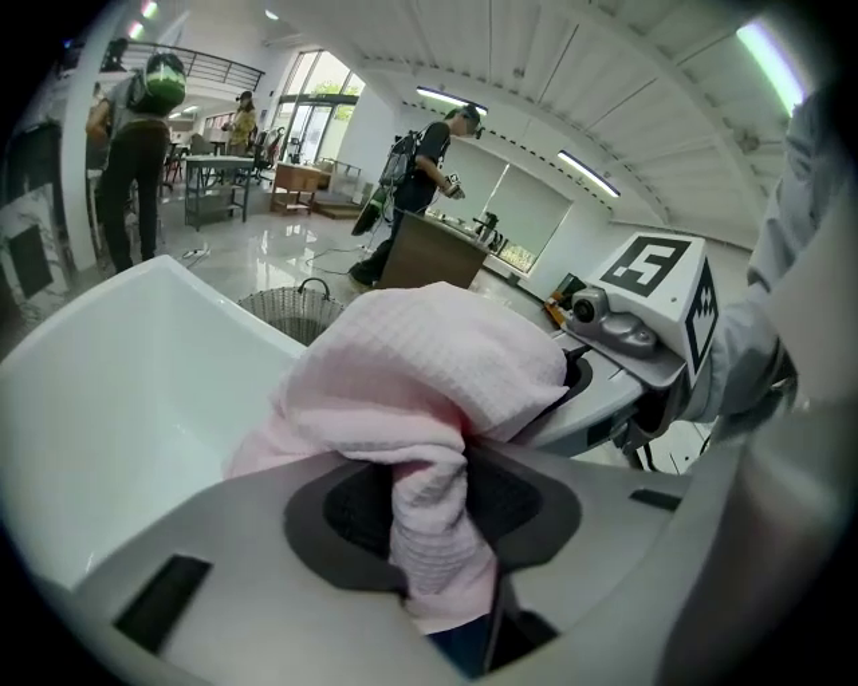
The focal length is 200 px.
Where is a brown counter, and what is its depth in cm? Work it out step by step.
Position in the image: (429, 248)
Opposite edges: (391, 247), (472, 280)
Size in the image = √((472 − 391)² + (280 − 247)²) = 87 px
Physical size ≈ 46.4 cm
Distance from the camera = focal length × physical size / size in the image = 200 × 46.4 / 87 = 106.7 cm
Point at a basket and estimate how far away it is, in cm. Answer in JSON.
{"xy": [288, 311], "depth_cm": 70.4}
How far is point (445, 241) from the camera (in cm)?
94.8
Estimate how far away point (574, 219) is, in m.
3.755
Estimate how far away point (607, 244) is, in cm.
369.1
